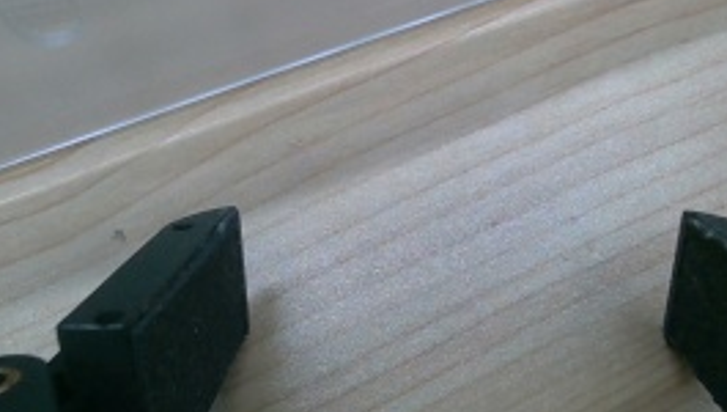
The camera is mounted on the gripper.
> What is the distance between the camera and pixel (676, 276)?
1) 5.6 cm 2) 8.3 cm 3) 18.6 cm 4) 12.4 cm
2) 8.3 cm
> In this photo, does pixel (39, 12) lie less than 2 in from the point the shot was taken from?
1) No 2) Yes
1) No
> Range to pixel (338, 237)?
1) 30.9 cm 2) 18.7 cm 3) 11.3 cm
3) 11.3 cm
